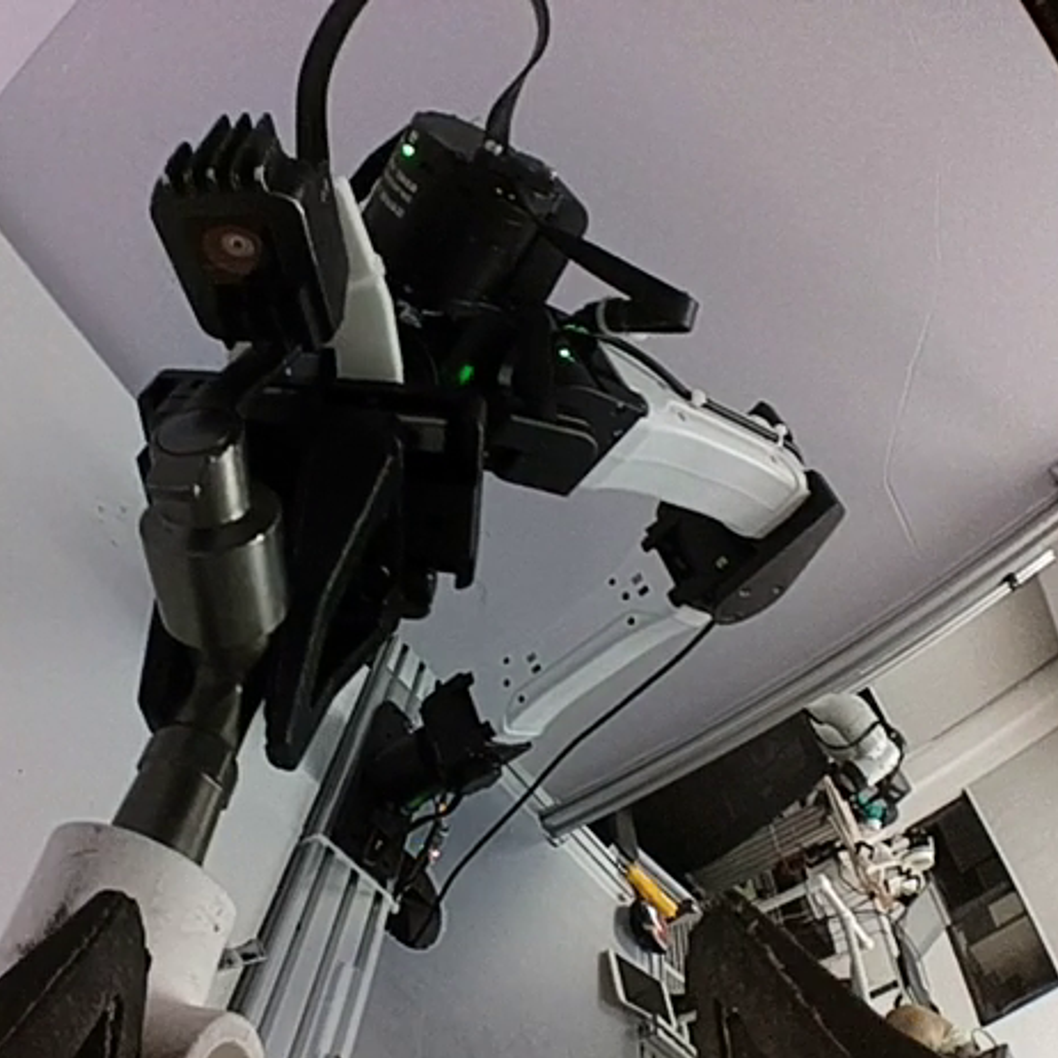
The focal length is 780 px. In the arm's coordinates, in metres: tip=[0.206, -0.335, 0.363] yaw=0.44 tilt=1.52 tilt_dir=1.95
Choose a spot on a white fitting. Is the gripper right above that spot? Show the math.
White fitting: at (200, 1052)
Spot straight below the gripper: (216, 1011)
Offset right in the image: about -0.002 m
Offset up in the image: about -0.010 m
Image right, in the arm's axes = (cos(yaw), sin(yaw)) = (cos(0.44), sin(0.44)) = (0.905, 0.426)
Image up, in the arm's axes = (-sin(yaw), cos(yaw)) = (-0.426, 0.905)
Move = offset right * image right + offset up * image up = -0.002 * (0.905, 0.426) + (-0.010) * (-0.426, 0.905) = (0.002, -0.010) m
Goal = tip + move = (0.206, -0.335) + (0.002, -0.010) = (0.208, -0.345) m
Length of the move = sqrt(0.002^2 + (-0.010)^2) = 0.010 m
Lined up (within 0.02 m)? 0.010 < 0.02, so yes
